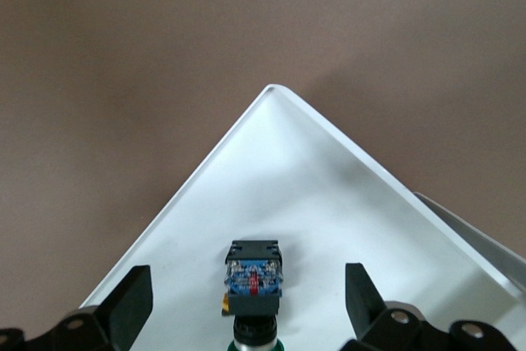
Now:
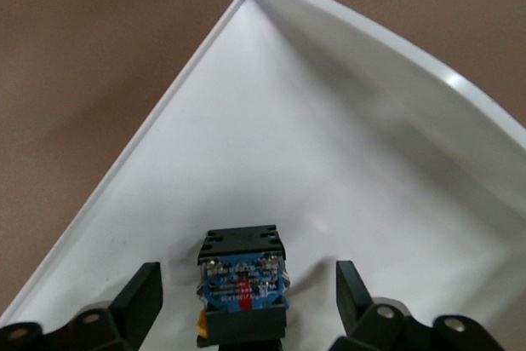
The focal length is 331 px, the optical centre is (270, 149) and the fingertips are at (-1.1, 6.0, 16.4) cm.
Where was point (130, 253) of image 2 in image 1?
[181, 252]
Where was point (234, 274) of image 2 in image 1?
[248, 272]
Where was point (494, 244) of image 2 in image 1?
[432, 265]
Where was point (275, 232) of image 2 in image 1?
[276, 246]
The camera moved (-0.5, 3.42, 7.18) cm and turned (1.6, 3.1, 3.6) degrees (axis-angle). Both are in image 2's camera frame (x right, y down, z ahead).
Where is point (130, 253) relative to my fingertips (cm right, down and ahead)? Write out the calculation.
In image 1: (181, 252)
Lens distortion: small
With the camera's turn undone = (181, 252) rotated by (-1.6, -3.1, -3.6) degrees = (168, 270)
Parallax in x = 168 - 130 = 38 px
Pixels from centre = 168 - 270 = -102 px
Depth = (focal length * move right - pixels from centre * move ahead) / parallax = (331 * (-0.5) - (-102) * 7.18) / 38 = (-165.5 - (-732.36)) / 38 = 566.86 / 38 = 14.9 cm
Right of the camera = (x - centre x) * depth / focal length = (130 - 270) * 14.9 / 331 = -6.3 cm
Down from the camera = (y - centre y) * depth / focal length = (253 - 149) * 14.9 / 331 = 4.7 cm
From the fingertips = (right, down, depth) - fingertips = (-6.3, 4.7, 14.9) - (-1.1, 6.0, 16.4) = (-5.2, -1.3, -1.5) cm
Between the fingers? no
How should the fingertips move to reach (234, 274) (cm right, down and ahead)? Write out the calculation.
In image 1: (248, 272)
Lens distortion: small
With the camera's turn undone = (248, 272) rotated by (-1.6, -3.1, -3.6) degrees = (238, 285)
Parallax in y = 285 - 274 = 11 px
Pixels from centre = 285 - 149 = 136 px
Depth = (focal length * move down - pixels from centre * move ahead) / parallax = (331 * 3.42 - 136 * 7.18) / 11 = (1132.02 - 976.48) / 11 = 155.54 / 11 = 14.1 cm
Right of the camera = (x - centre x) * depth / focal length = (234 - 270) * 14.1 / 331 = -1.5 cm
Down from the camera = (y - centre y) * depth / focal length = (274 - 149) * 14.1 / 331 = 5.3 cm
From the fingertips = (right, down, depth) - fingertips = (-1.5, 5.3, 14.1) - (-1.1, 6.0, 16.4) = (-0.4, -0.7, -2.3) cm
Between the fingers? yes
